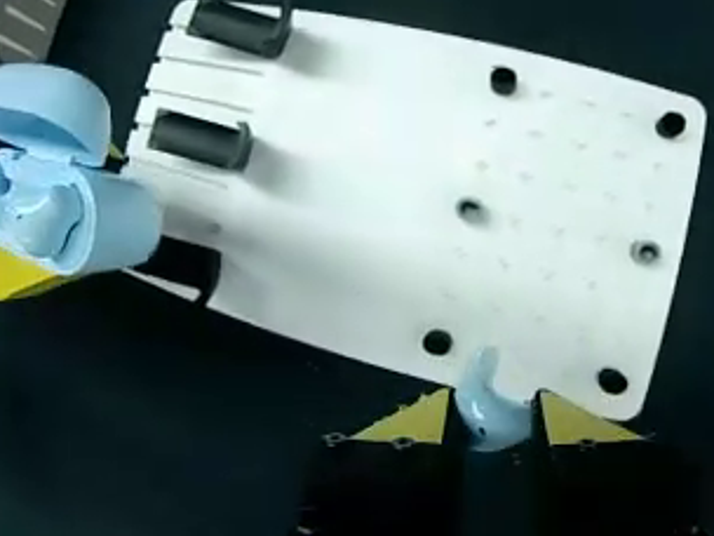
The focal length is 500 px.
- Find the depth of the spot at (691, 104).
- 7.2 inches.
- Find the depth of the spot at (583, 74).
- 7.7 inches.
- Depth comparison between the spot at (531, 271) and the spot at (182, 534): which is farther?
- The spot at (182, 534).
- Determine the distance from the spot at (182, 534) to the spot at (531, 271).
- That's roughly 10.7 inches.
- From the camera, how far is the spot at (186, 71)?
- It's about 10.0 inches away.
